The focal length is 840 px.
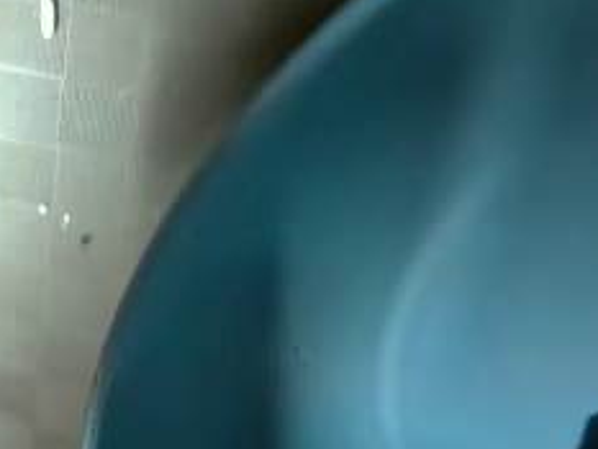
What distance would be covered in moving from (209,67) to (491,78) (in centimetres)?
4.3

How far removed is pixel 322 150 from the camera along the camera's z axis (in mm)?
121

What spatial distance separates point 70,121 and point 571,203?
3.22 inches

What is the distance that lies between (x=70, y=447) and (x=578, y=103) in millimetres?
116

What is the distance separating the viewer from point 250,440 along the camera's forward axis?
14.2 cm

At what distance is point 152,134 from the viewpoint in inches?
5.44

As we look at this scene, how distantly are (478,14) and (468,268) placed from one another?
4.4 cm

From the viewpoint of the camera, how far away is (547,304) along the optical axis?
146 millimetres

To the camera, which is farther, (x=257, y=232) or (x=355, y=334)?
(x=355, y=334)

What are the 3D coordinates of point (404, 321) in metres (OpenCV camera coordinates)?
(0.017, 0.017, 0.147)

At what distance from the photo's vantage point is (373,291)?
0.467ft

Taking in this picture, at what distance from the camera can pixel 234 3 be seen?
128 millimetres

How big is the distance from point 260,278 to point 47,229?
44 millimetres

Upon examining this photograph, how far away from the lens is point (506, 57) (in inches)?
4.82

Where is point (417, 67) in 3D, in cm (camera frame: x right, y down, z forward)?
(1.6, -2.2, 11.9)

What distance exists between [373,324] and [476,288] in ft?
0.06

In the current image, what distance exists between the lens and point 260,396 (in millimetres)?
140

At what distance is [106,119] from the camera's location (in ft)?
0.45

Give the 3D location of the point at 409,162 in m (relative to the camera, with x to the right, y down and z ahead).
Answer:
(0.016, -0.009, 0.129)
